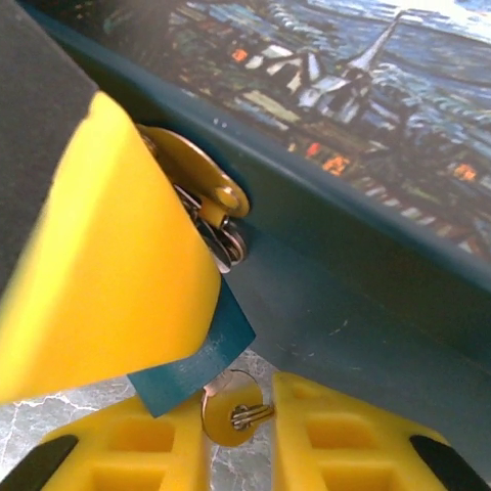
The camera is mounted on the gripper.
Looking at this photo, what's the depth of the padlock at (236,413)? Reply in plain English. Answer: It's roughly 7.8 cm from the lens.
